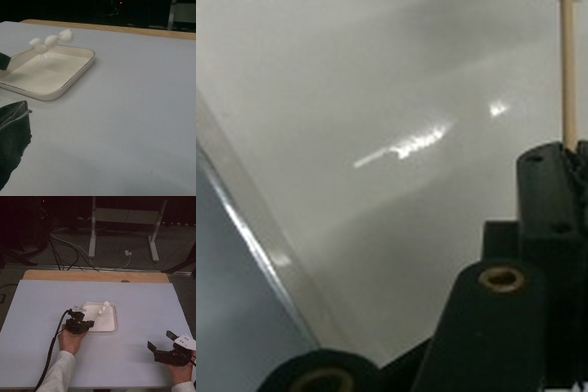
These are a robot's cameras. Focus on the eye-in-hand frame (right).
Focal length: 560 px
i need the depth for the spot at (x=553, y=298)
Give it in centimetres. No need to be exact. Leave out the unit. 8
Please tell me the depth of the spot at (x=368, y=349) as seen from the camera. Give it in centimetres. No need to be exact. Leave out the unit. 12
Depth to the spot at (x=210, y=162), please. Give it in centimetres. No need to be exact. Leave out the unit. 12
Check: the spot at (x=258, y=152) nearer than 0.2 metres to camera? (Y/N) Y
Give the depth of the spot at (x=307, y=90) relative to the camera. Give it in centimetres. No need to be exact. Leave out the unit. 15
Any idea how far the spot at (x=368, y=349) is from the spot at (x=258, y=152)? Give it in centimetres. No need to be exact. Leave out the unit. 5
